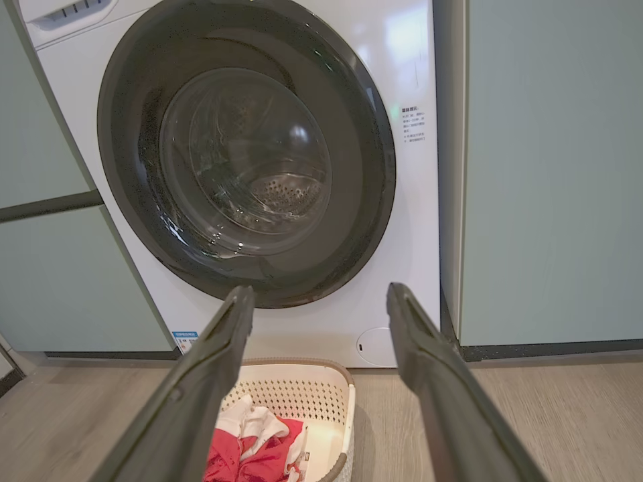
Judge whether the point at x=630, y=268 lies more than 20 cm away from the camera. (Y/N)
Y
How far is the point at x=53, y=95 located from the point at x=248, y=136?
34.4 cm
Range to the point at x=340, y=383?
56.6 cm
